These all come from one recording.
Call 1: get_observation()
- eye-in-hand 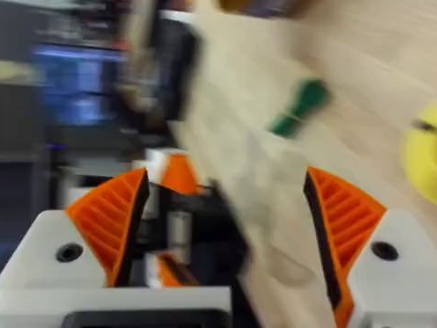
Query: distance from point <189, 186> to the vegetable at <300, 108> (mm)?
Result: 176 mm
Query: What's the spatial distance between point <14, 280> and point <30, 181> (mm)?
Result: 3104 mm
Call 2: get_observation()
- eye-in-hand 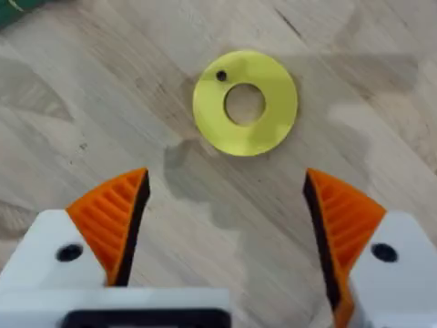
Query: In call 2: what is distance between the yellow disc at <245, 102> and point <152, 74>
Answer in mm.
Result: 87 mm
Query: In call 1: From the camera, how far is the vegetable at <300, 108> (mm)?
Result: 415 mm
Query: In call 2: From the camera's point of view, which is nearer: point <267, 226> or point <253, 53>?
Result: point <253, 53>
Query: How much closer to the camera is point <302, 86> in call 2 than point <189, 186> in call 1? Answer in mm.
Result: 60 mm
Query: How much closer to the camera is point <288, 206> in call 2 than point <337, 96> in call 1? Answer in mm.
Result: 62 mm
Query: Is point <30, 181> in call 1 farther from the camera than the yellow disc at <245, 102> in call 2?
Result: yep
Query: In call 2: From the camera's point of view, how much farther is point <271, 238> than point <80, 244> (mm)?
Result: 183 mm
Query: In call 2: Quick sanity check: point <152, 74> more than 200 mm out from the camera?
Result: yep
